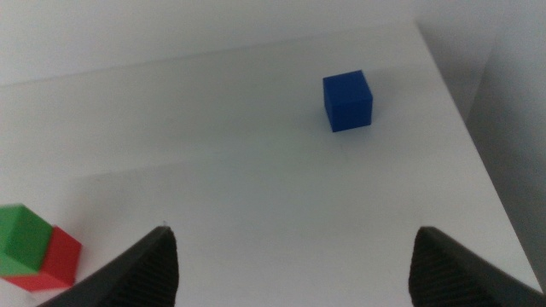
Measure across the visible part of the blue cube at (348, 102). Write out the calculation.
Real size ≈ 7.0 cm
Edge pixels: (342, 74), (354, 127)
Apparent size = √((354 - 342)² + (127 - 74)²) = 54 px
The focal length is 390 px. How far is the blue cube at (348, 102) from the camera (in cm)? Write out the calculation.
Depth = focal length × real size / apparent size = 390 × 7.0 / 54 = 50.6 cm
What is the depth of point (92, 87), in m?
0.623
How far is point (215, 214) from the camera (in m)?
0.458
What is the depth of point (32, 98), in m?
0.625
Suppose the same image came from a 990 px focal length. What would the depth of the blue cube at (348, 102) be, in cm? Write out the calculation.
Depth = focal length × real size / apparent size = 990 × 7.0 / 54 = 128.3 cm
